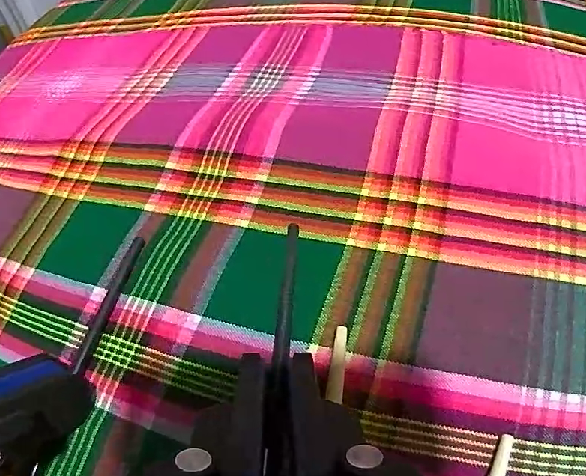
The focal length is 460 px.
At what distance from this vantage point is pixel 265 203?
0.547 ft

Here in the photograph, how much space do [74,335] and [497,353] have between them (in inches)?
5.42

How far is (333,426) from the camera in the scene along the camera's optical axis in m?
0.090

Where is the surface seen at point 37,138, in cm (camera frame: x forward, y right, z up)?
(21.9, -13.7, 5.6)

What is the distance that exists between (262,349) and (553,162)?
0.419 feet

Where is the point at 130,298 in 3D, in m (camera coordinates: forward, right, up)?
(0.151, -0.056, -0.021)

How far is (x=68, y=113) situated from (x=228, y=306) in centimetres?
16.0

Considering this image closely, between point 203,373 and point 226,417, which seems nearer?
point 226,417

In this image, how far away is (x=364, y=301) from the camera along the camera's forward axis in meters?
0.138

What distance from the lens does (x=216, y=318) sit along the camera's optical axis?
0.143m

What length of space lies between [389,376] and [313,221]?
6.0 centimetres

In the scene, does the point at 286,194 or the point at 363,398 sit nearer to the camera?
the point at 363,398

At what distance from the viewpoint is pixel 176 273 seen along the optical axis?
154mm

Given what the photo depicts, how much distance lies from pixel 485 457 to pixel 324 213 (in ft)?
0.312

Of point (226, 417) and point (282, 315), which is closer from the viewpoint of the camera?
point (226, 417)

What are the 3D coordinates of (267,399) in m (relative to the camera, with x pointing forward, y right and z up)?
(0.112, -0.006, -0.041)

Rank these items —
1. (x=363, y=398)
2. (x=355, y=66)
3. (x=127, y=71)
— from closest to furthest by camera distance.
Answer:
(x=363, y=398) → (x=355, y=66) → (x=127, y=71)

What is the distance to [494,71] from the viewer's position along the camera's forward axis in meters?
0.191

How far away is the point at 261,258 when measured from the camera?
0.502ft

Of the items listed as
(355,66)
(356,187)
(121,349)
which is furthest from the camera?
(355,66)

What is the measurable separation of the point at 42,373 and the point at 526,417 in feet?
0.465

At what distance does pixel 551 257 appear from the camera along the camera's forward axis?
135 mm

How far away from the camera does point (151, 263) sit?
159 millimetres
